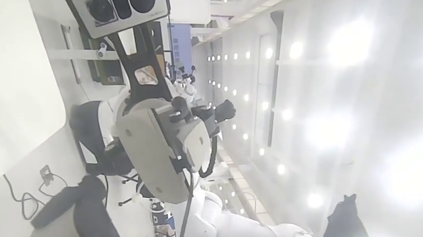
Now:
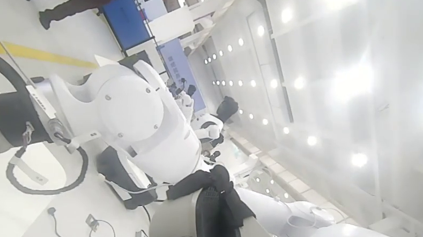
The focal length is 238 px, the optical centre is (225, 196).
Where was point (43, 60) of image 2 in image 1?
out of view
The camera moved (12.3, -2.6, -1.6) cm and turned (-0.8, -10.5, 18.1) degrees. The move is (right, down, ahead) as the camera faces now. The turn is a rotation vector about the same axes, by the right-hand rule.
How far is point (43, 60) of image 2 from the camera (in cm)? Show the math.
In image 1: out of view, so can't triangulate
Depth ≈ 219.1 cm
